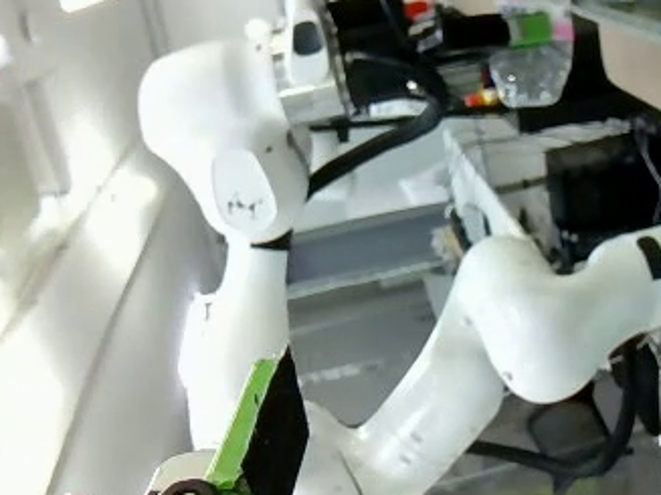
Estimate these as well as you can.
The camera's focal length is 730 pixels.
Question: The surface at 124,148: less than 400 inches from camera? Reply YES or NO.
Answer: YES

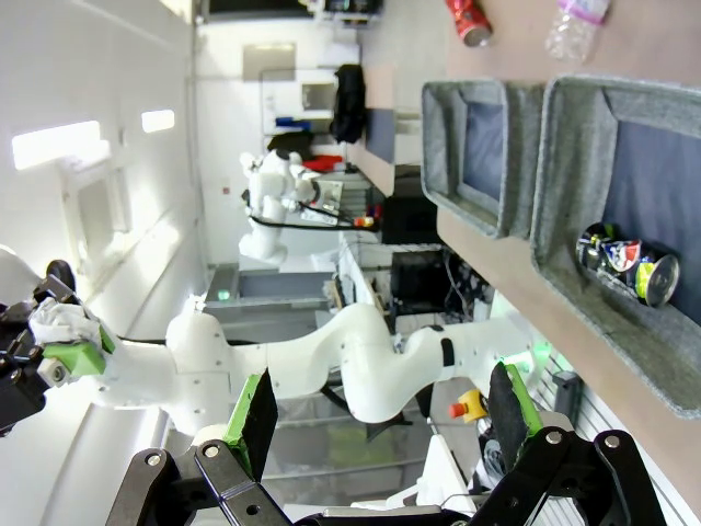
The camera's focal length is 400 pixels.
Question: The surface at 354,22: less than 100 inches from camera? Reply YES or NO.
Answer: NO

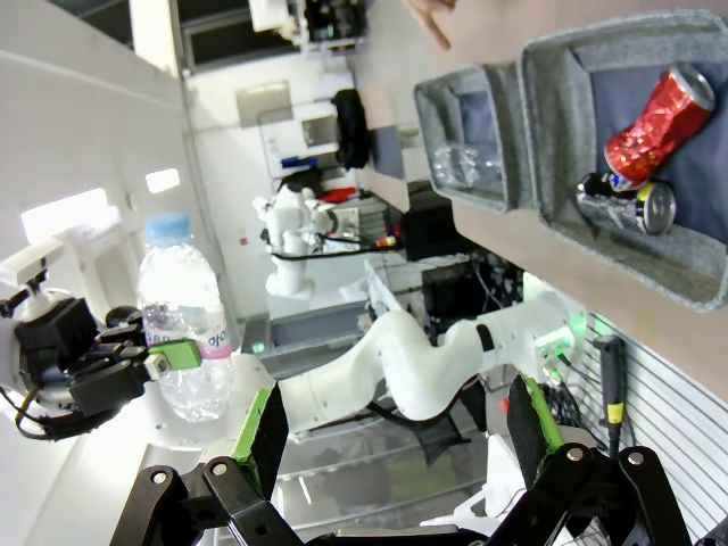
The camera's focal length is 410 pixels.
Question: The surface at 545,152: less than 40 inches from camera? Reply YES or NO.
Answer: YES

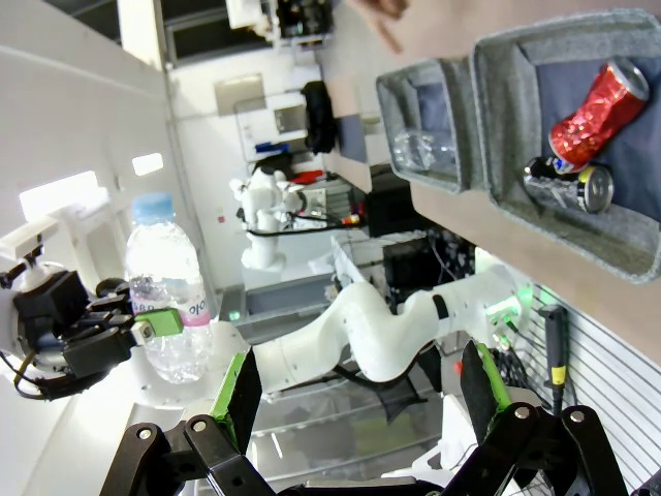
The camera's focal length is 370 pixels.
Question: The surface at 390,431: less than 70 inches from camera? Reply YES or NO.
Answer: NO

